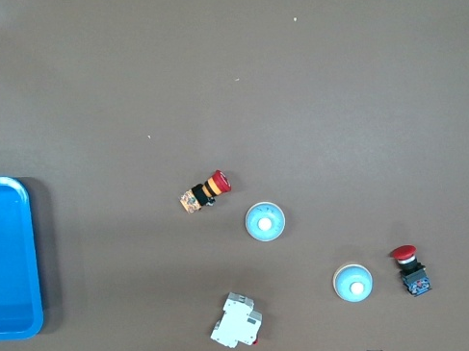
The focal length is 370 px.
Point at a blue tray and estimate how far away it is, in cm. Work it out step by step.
Pixel: (5, 293)
Endpoints: (6, 178), (6, 338)
Size in pixels = 338 - 178 = 160 px
True size ≈ 25.8 cm
Distance = focal length * true size / size in pixels = 370 * 25.8 / 160 = 59.7 cm
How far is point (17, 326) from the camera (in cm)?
60.6
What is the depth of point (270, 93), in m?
0.58
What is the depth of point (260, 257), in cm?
61.8
